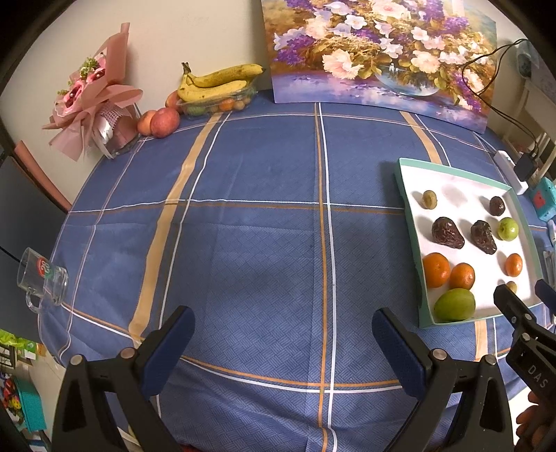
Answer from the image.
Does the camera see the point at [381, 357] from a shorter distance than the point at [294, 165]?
yep
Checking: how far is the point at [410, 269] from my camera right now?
roughly 0.214 m
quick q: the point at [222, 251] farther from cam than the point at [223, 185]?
nope
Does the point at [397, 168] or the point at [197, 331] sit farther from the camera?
the point at [397, 168]
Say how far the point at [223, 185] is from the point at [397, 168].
roughly 0.255 m
